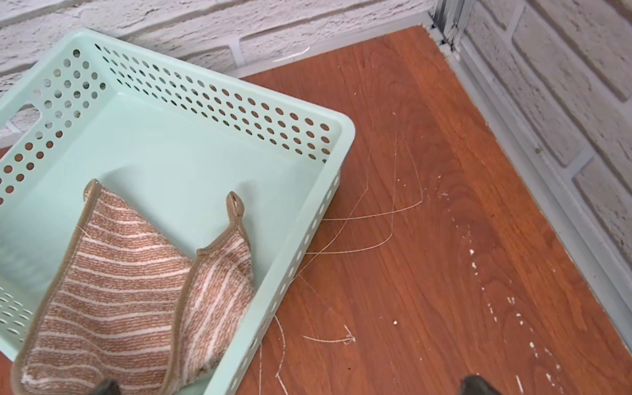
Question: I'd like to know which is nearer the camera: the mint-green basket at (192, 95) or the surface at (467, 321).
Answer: the surface at (467, 321)

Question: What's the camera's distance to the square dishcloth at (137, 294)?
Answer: 29.6 cm

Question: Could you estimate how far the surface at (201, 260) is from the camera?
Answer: 28.5 cm

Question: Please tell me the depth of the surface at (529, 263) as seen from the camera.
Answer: 30.0 cm

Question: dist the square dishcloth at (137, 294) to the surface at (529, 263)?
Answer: 33.7 cm

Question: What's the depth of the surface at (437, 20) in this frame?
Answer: 47.1 cm

